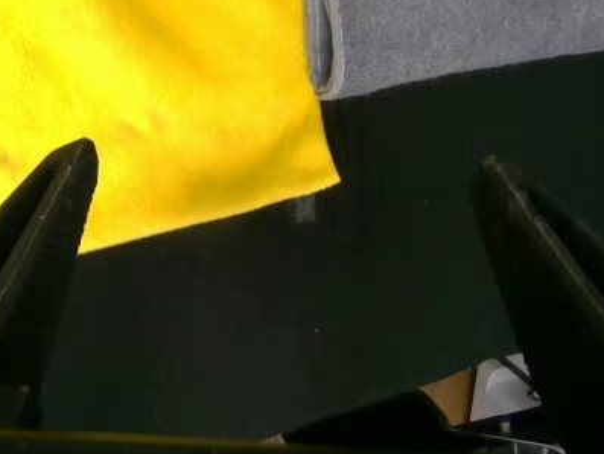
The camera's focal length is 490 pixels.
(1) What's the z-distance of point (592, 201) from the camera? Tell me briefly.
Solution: About 40.6 centimetres.
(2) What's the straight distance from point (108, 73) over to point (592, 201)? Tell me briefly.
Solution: approx 36.1 centimetres
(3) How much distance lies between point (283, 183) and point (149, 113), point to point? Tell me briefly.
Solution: Around 8.7 centimetres.
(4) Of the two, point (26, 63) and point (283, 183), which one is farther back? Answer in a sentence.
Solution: Point (283, 183) is the farther one.
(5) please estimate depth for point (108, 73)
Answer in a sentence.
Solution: The depth is 23.4 centimetres.
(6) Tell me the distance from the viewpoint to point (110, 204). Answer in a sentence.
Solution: It's about 25.7 centimetres away.
